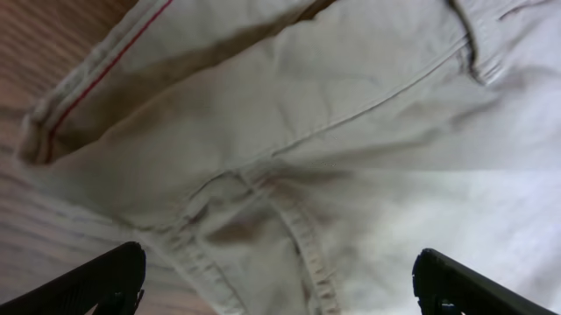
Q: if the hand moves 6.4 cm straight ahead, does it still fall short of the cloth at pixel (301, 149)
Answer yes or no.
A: No.
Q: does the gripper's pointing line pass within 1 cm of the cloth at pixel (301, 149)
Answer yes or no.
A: No.
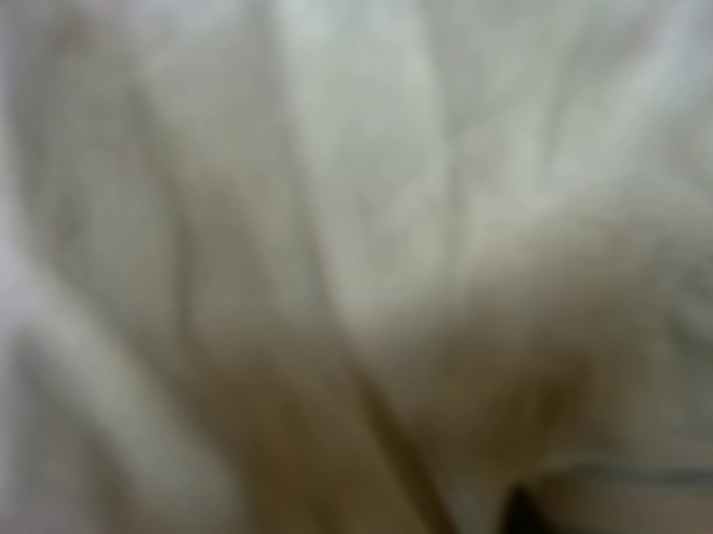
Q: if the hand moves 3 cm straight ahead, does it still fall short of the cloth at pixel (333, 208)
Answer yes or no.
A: Yes.
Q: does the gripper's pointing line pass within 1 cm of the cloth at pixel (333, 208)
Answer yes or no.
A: No.
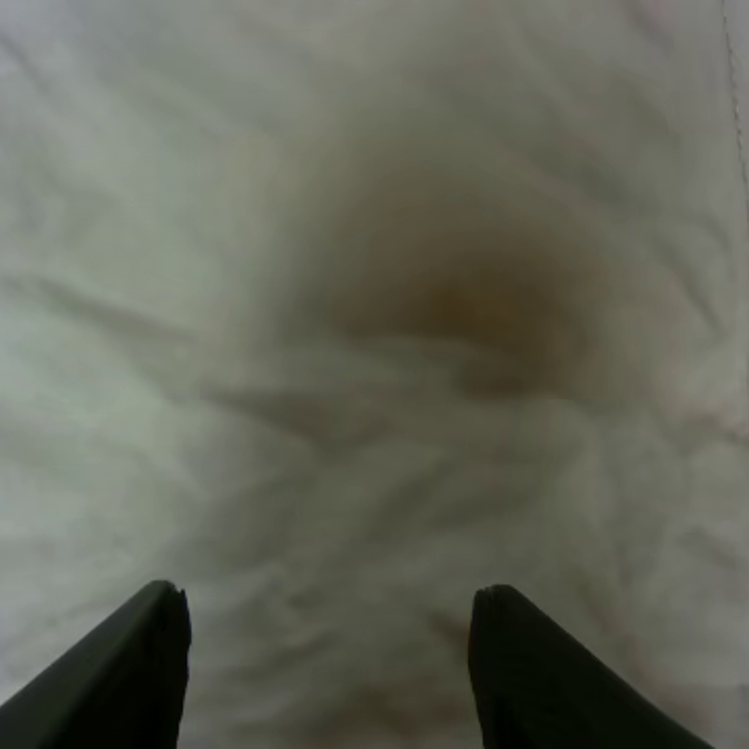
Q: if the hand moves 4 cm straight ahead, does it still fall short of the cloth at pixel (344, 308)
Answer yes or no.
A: Yes.
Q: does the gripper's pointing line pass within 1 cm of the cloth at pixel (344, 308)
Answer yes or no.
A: No.
